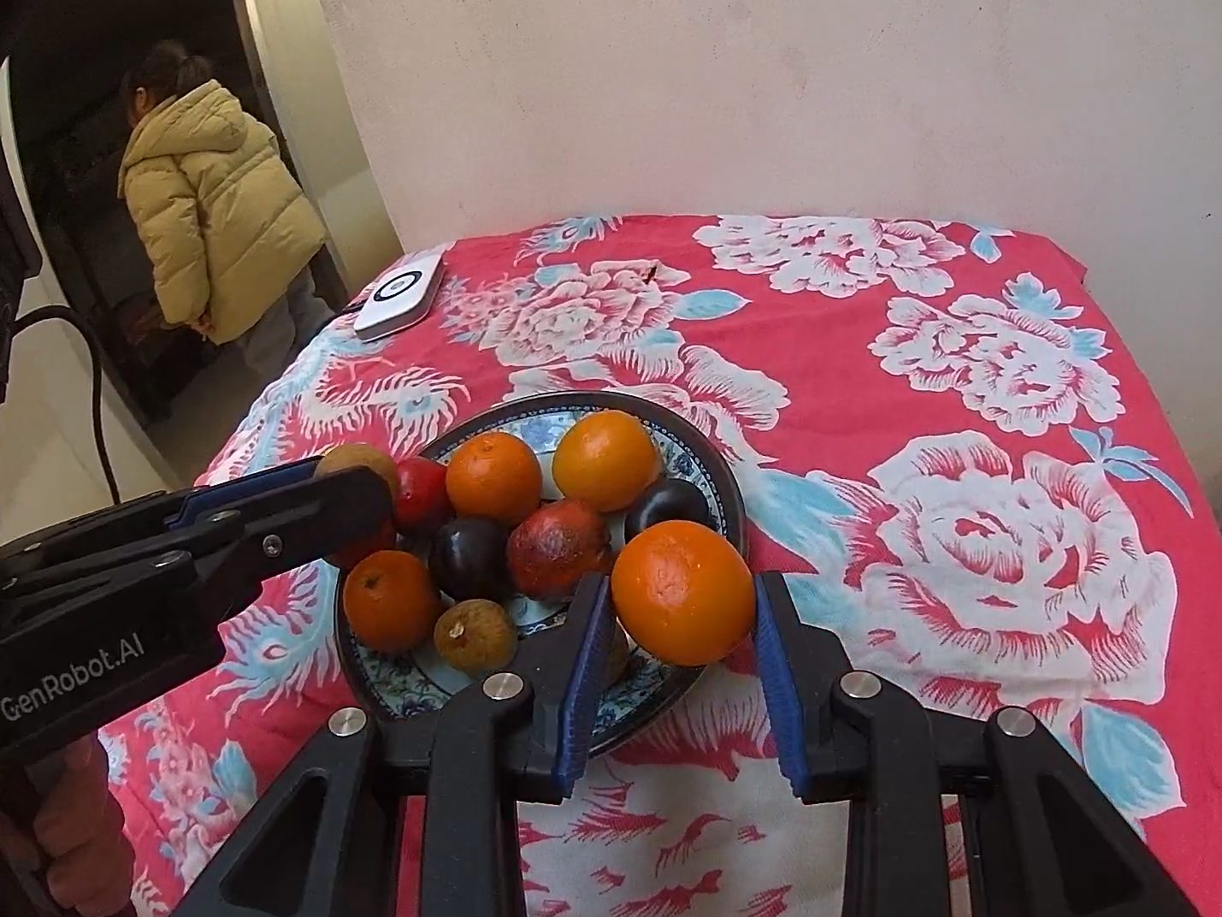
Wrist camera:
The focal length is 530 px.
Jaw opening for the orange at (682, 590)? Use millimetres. 29
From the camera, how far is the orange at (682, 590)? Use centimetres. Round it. 10
